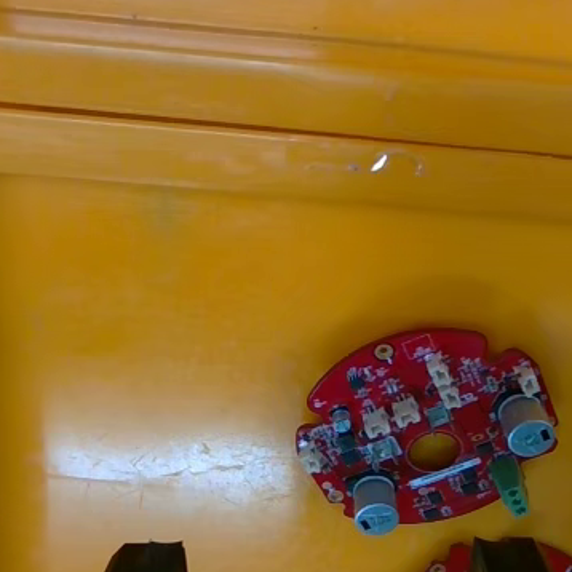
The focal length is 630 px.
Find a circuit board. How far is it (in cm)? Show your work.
Position in the image: (373, 409)
Edges: (304, 466), (543, 386)
Apparent span = √((543 − 304)² + (466 − 386)²) = 252 px
True span ≈ 9.0 cm
Depth = focal length × true span / apparent span = 630 × 9.0 / 252 = 22.5 cm
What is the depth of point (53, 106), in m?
0.141
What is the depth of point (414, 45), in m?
0.193
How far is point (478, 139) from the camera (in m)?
0.139
